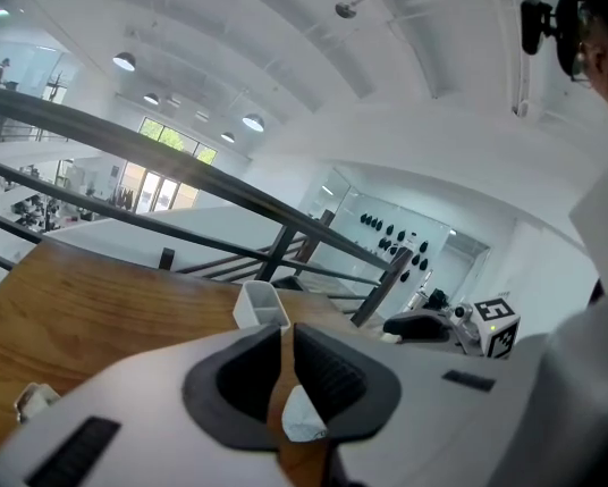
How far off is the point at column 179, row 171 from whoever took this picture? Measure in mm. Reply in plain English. From the viewpoint of this photo, the point at column 179, row 171 is 371 mm away.
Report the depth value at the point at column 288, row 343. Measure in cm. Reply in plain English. The point at column 288, row 343 appears at a camera distance of 40.0 cm.
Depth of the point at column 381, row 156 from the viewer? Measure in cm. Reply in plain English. From where the picture was taken, the point at column 381, row 156 is about 230.2 cm away.
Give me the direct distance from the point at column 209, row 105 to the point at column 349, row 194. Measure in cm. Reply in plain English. Straight-line distance, the point at column 209, row 105 to the point at column 349, row 194: 540.3 cm.
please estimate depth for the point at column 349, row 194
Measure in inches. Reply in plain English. From where the picture was taken, the point at column 349, row 194 is about 183.6 in away.
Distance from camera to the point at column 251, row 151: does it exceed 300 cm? Yes
